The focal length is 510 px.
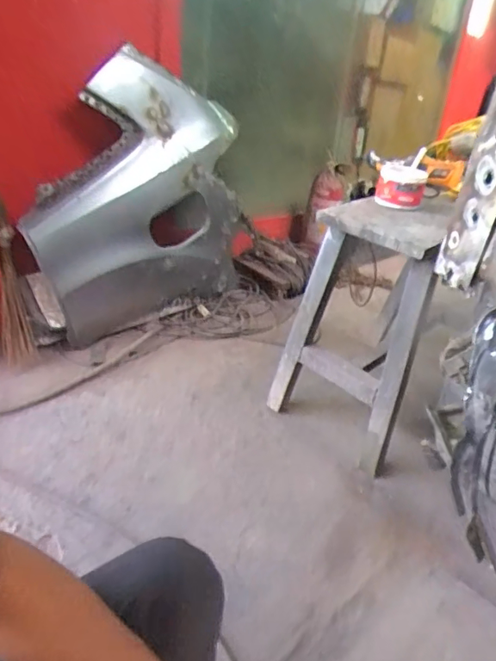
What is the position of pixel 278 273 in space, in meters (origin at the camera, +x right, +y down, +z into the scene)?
(0.120, -0.226, 2.022)

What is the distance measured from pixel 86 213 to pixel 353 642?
51.47 inches

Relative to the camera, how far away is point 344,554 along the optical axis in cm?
108.7

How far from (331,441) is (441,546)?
0.374 m

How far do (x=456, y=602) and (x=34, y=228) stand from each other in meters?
1.387

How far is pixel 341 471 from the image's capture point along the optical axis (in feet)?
4.236

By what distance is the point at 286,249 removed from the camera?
2057 millimetres

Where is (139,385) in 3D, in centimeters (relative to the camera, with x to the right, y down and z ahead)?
(-31.6, 16.0, 149.9)

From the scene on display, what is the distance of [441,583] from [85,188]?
1.374m

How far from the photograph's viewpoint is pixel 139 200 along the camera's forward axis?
1.635 m

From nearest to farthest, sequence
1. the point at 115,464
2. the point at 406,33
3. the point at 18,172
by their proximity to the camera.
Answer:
the point at 115,464, the point at 18,172, the point at 406,33

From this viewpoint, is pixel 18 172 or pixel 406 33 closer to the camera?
pixel 18 172

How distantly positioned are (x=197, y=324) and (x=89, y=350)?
37.9 centimetres

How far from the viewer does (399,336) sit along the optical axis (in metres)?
1.133

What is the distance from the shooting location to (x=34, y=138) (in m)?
1.433

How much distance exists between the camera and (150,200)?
1644 millimetres

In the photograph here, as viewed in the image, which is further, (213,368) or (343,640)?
(213,368)

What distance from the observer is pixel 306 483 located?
1.244 m

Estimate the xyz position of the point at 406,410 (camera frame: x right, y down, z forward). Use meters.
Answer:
(0.493, 0.247, 1.591)

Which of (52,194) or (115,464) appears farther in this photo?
(52,194)

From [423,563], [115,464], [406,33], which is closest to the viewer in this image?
[423,563]

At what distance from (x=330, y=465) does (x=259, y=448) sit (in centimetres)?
18.8

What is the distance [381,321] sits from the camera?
5.865 feet
